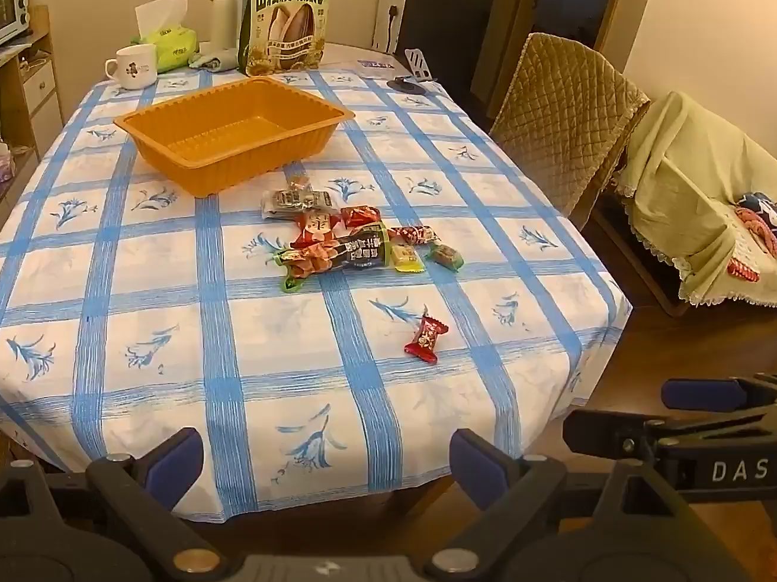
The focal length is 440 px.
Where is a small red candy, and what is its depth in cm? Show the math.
Location: (421, 346)
Edge pixels: (419, 357), (439, 320)
Apparent span = √((439 − 419)² + (357 − 320)²) = 42 px
True span ≈ 3.8 cm
Depth = focal length × true span ÷ apparent span = 440 × 3.8 ÷ 42 = 39.8 cm
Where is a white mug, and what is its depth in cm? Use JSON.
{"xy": [135, 71], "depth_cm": 70.5}
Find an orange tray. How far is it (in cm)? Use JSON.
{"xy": [214, 138], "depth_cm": 60.6}
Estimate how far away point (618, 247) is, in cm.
188.9
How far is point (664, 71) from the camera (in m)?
1.442
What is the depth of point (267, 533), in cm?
93.1
